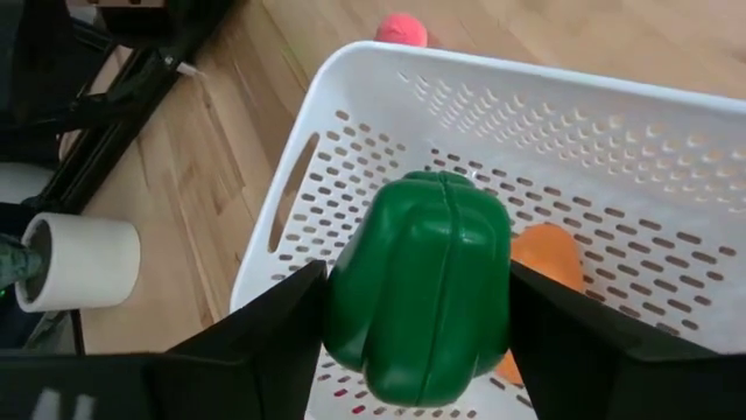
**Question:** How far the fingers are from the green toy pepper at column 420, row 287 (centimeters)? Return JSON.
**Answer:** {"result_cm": 2.8}

